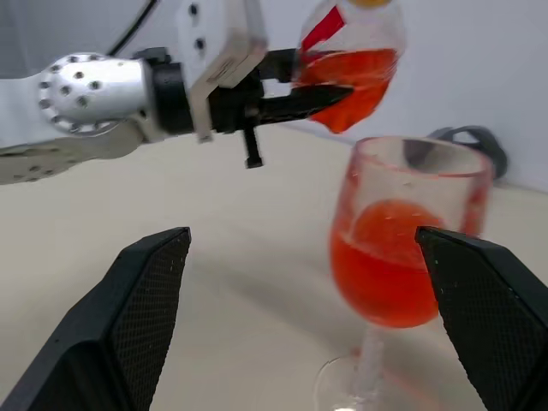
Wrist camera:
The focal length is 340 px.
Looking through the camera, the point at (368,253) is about 168 mm away.
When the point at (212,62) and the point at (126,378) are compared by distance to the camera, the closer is the point at (126,378).
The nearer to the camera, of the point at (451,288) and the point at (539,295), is the point at (539,295).
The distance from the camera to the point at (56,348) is 56 mm.
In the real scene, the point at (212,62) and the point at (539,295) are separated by 165 mm, point to point.
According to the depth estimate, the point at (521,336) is 62 mm from the camera.
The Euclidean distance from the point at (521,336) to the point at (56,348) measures 82 mm.
